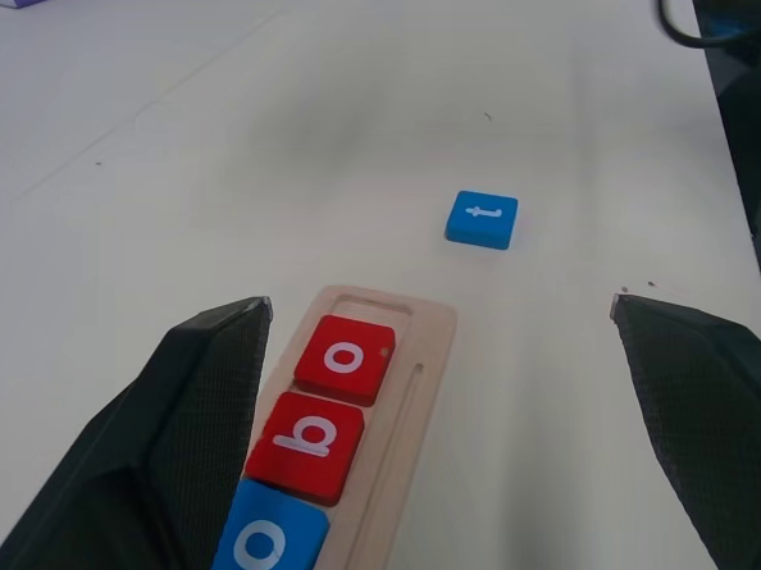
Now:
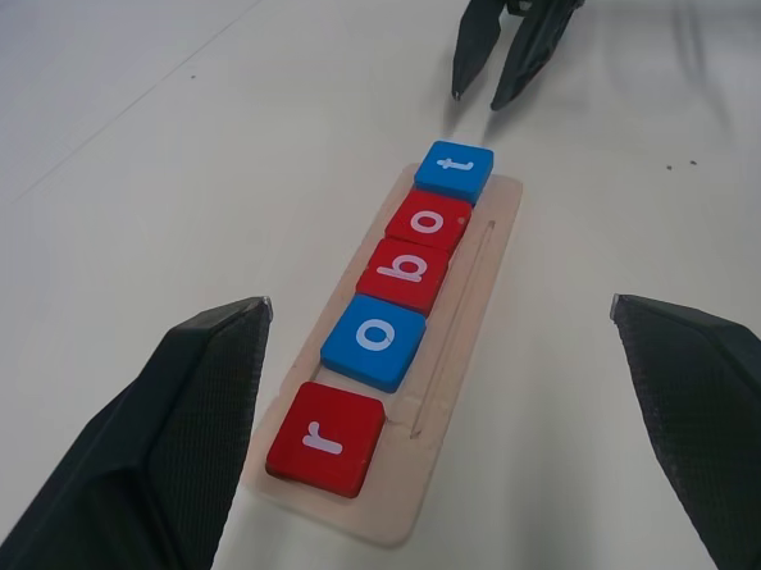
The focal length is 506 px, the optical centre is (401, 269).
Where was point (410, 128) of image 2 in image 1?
[339, 228]
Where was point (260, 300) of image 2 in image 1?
on the gripper
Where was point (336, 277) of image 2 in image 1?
hidden
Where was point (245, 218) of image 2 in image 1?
[140, 342]
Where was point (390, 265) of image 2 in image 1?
[294, 428]
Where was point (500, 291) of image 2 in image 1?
[434, 436]
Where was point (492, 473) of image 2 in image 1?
out of view
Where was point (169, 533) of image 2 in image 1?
on the gripper
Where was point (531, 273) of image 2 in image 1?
[470, 411]
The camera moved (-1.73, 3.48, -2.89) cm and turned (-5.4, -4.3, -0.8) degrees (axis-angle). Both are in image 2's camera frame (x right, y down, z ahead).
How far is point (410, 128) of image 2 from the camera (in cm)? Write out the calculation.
In image 1: (339, 228)
Lens distortion: small
Without the rotation = (339, 228) rotated by (5.4, 4.3, 0.8) degrees = (378, 179)
Parallax in y = 179 − 128 = 51 px
Pixels from centre = 179 − 269 = -90 px
Depth = (focal length × move down − pixels from centre × move ahead) / parallax = (506 × 3.48 − (-90) × (-2.89)) / 51 = (1760.88 − 260.1) / 51 = 1500.78 / 51 = 29.4 cm
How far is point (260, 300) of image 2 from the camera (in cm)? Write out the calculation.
In image 1: it moves with the camera, so can't triangulate
Estimated depth ≈ 10.1 cm
